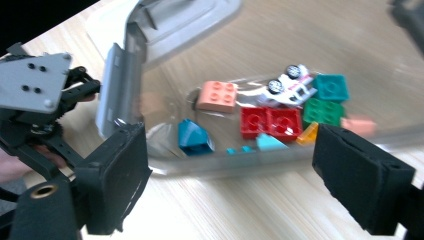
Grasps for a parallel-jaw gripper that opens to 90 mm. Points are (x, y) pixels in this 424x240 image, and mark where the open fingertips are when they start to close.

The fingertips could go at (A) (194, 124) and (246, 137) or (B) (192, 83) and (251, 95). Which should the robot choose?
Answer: B

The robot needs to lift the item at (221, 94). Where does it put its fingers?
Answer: [[212, 121], [224, 79]]

